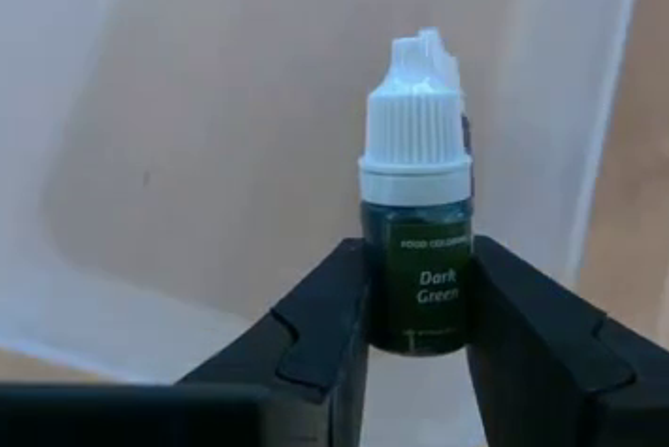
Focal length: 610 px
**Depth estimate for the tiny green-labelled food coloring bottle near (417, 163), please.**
It's about 9 centimetres away.

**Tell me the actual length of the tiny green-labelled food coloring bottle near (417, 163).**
It's 5 centimetres long.

